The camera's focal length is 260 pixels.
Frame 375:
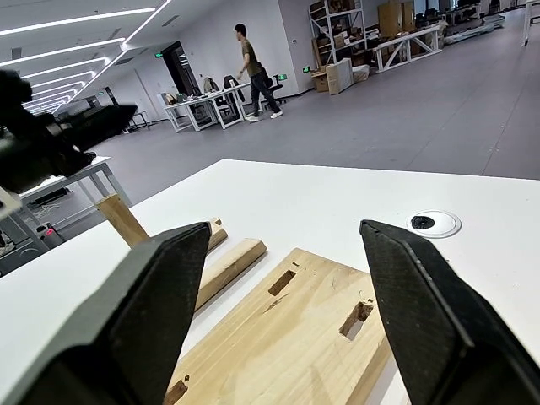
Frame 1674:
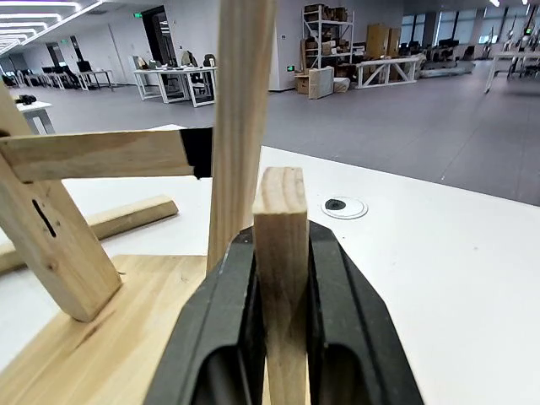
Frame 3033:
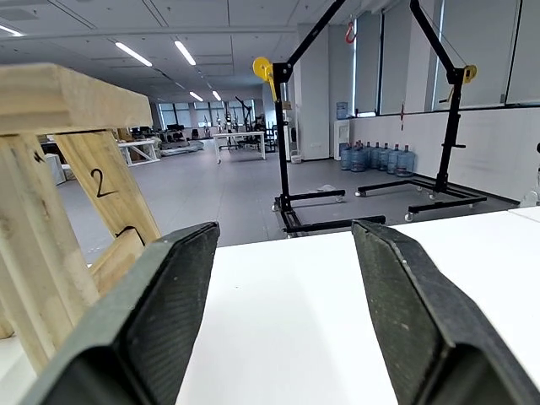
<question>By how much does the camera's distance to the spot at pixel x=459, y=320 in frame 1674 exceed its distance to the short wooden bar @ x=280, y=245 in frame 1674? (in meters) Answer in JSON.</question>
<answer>{"answer_m": 0.119}</answer>
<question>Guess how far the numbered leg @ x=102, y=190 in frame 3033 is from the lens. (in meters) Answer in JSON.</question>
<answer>{"answer_m": 0.231}</answer>
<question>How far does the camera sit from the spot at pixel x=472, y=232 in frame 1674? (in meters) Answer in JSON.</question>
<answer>{"answer_m": 0.261}</answer>
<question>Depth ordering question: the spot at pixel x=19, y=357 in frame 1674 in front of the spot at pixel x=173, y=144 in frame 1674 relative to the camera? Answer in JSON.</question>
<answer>{"answer": false}</answer>
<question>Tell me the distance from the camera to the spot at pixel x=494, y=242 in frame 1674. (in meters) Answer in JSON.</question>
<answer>{"answer_m": 0.247}</answer>
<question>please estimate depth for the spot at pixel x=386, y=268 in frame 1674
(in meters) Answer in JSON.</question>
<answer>{"answer_m": 0.226}</answer>
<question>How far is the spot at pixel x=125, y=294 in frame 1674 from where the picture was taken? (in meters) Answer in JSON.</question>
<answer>{"answer_m": 0.199}</answer>
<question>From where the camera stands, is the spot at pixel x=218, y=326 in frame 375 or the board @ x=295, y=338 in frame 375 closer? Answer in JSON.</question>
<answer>{"answer": "board @ x=295, y=338 in frame 375"}</answer>
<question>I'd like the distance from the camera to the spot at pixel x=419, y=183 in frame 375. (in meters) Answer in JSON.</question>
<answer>{"answer_m": 0.389}</answer>
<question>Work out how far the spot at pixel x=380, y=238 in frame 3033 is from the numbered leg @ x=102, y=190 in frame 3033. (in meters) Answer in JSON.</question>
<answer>{"answer_m": 0.246}</answer>
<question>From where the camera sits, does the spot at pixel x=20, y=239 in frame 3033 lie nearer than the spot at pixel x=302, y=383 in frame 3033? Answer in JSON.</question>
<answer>{"answer": true}</answer>
